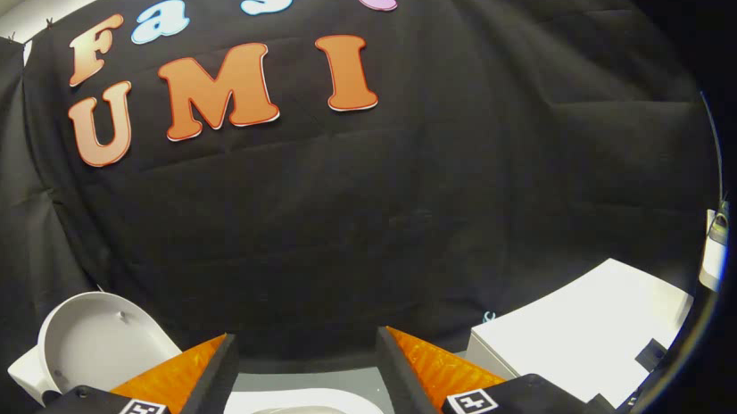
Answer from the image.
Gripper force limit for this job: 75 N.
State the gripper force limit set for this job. 75 N
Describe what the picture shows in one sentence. A gripper with two orange-tipped fingers faces a black cloth backdrop with colorful letters on it, with white objects along the bottom of the view.
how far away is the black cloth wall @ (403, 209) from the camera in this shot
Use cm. 105.2 cm
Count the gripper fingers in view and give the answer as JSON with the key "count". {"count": 2}
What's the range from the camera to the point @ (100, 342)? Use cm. 31.0 cm
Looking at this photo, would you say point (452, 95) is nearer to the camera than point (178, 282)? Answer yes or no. no
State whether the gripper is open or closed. Open
